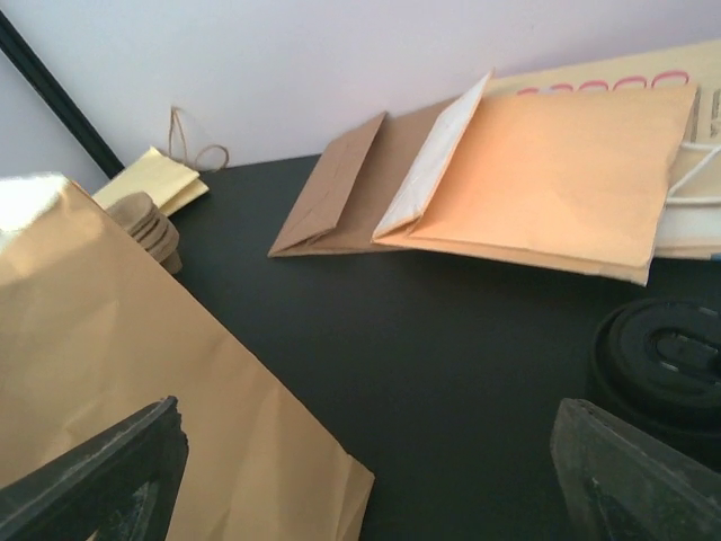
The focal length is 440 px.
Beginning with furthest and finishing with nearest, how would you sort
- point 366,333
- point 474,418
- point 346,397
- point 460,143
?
point 460,143 → point 366,333 → point 346,397 → point 474,418

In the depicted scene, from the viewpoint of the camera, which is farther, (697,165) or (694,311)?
(697,165)

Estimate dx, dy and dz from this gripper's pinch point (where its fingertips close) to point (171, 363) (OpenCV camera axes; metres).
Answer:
(-0.067, -0.002, 0.056)

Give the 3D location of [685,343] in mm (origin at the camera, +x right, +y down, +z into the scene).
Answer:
(182, 39, 241)

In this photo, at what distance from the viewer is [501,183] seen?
16.55 inches

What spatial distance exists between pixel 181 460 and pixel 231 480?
94 millimetres

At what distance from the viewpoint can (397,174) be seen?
0.551 meters

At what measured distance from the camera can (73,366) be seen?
0.405 feet

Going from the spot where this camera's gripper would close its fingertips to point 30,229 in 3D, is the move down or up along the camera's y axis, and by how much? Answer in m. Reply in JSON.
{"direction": "up", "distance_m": 0.044}

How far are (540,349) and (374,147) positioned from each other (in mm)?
382

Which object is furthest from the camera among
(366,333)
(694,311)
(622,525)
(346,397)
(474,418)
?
(366,333)

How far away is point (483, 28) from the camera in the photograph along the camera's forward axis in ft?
1.728

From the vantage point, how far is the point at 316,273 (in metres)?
0.498

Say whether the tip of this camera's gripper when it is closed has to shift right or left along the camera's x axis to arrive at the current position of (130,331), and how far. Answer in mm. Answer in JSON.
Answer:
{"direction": "left", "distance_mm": 74}

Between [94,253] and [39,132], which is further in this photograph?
[39,132]

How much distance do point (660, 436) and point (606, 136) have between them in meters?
0.275

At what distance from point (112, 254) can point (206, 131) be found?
713mm

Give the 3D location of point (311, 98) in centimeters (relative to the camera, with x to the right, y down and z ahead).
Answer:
(-6.8, -26.2, 66.6)

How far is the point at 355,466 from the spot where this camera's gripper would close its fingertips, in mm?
201

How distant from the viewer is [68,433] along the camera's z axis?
0.123 meters

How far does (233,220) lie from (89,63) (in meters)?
0.405

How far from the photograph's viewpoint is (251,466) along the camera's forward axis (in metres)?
0.187

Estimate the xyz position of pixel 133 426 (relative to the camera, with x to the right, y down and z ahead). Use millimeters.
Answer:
(-40, 28, 78)

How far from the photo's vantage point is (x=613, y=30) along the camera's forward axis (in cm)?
48.9

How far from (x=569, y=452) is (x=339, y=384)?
30.7 centimetres

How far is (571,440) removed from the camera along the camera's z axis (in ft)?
0.281
